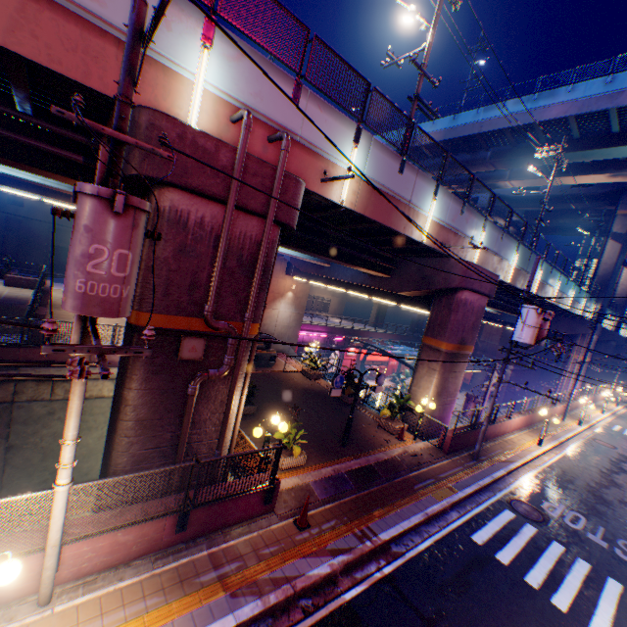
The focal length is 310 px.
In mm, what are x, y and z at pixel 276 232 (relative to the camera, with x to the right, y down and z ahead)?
(-1009, -2220, 8609)

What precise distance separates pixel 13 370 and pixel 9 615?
10682mm

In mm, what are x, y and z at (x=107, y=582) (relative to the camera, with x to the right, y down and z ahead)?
(-4042, 5271, 6145)

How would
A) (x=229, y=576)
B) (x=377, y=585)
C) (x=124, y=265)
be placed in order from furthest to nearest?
1. (x=377, y=585)
2. (x=229, y=576)
3. (x=124, y=265)

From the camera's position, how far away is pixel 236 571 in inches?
275

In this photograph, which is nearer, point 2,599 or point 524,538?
point 2,599

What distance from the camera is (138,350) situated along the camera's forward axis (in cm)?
376

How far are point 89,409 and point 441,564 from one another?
15.7 metres

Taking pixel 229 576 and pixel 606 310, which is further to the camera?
pixel 606 310

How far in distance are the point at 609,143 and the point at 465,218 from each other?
22.8 m

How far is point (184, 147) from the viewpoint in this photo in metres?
6.67

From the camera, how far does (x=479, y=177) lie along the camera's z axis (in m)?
39.8

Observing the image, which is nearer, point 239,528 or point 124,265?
point 124,265

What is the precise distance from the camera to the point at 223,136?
7875 mm

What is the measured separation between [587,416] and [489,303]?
1529cm

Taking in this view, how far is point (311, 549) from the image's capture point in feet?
26.3

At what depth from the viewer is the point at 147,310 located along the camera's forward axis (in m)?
7.08

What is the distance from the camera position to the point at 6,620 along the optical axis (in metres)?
5.23

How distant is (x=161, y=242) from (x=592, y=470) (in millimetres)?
24509

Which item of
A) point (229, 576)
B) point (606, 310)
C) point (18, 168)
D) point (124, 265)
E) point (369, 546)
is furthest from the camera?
point (606, 310)

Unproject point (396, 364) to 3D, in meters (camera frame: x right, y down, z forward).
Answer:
(13.52, 8.40, 51.22)

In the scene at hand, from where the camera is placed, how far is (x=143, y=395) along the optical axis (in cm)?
748

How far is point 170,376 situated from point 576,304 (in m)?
38.5
